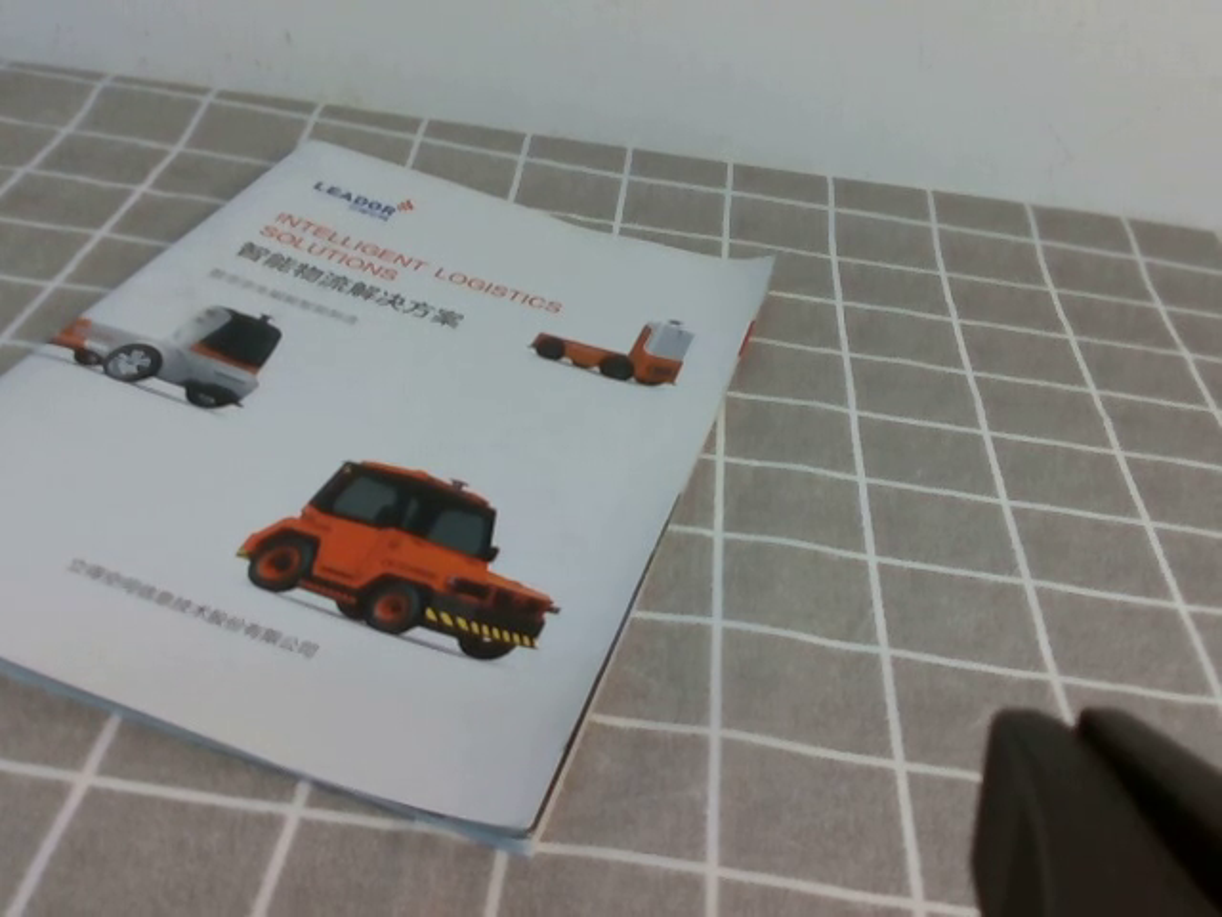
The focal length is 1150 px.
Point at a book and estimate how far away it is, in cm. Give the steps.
Position in the image: (365, 449)
Endpoints: (41, 343), (651, 559)
Size in pixels = sqrt((651 - 41)^2 + (559 - 343)^2) = 647 px
Physical size: about 21.4 cm
Distance = focal length * physical size / size in pixels = 1150 * 21.4 / 647 = 38.0 cm
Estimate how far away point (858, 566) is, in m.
0.364
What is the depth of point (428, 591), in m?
0.326
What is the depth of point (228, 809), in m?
0.268
